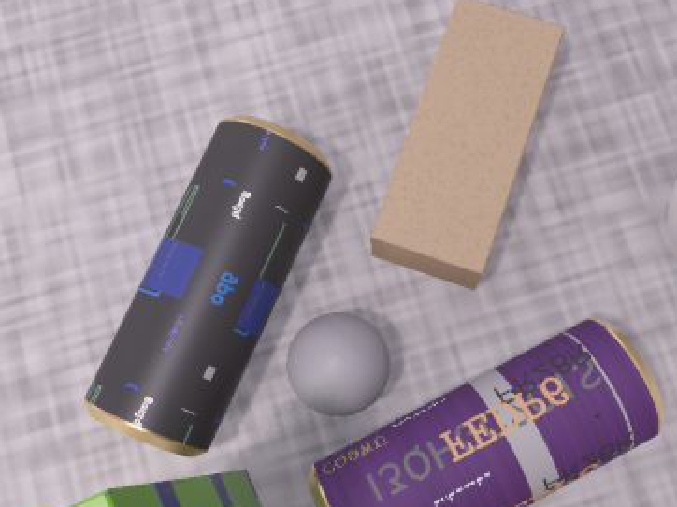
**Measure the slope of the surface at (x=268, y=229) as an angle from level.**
38 deg

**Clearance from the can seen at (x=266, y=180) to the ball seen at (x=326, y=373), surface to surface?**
1.3 cm

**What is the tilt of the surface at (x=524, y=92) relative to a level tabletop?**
0 deg

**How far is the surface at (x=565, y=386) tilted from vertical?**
73 deg

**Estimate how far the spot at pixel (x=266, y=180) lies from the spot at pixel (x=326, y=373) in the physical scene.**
7.9 cm

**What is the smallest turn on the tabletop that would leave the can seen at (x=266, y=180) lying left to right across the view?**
66 deg

